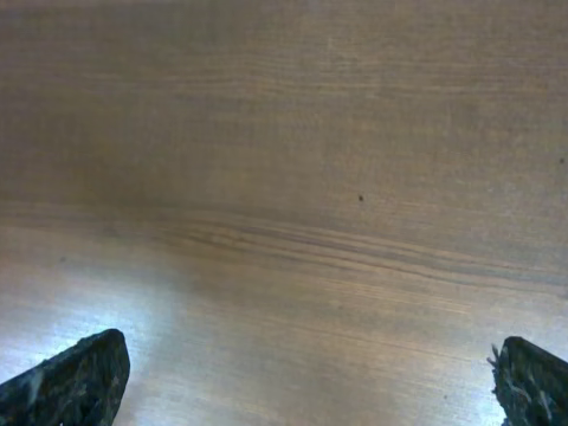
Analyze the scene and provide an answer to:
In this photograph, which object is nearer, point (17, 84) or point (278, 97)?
point (278, 97)

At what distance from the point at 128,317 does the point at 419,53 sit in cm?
43.0

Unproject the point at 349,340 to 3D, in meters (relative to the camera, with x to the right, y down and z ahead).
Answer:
(0.066, 0.128, 0.381)

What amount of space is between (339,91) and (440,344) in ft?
0.87

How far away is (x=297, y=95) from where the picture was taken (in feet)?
1.29

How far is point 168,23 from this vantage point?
0.44 meters

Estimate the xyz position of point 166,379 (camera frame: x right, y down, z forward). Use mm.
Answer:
(-134, 191, 452)

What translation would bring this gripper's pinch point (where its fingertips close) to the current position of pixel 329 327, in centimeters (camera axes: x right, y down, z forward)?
(3.9, 8.1, 29.3)

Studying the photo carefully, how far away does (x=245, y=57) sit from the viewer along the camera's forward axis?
41.3 centimetres

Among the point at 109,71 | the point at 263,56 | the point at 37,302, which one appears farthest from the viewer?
the point at 37,302

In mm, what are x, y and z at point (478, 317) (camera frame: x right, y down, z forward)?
(181, 97, 340)

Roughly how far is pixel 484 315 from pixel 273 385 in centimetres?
22.5

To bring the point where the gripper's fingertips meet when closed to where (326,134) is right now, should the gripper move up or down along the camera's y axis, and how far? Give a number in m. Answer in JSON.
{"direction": "up", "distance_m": 0.114}

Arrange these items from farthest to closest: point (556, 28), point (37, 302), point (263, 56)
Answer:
point (37, 302) > point (263, 56) > point (556, 28)

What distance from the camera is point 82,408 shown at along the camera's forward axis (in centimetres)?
8.3

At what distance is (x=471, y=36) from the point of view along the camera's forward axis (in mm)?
339

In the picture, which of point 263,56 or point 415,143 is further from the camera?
point 263,56

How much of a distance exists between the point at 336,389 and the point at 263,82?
0.33 m

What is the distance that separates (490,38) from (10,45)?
0.57 metres

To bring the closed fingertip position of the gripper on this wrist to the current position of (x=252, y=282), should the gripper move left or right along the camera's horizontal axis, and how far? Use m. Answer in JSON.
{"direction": "left", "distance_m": 0.040}

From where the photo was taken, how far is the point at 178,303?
0.45 m

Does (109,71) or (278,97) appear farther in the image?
(109,71)

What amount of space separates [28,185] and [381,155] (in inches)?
17.47

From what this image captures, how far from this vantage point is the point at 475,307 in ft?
1.12

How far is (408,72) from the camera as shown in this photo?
1.174 feet

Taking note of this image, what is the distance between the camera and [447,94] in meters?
0.35

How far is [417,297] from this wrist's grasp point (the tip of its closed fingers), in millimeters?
294
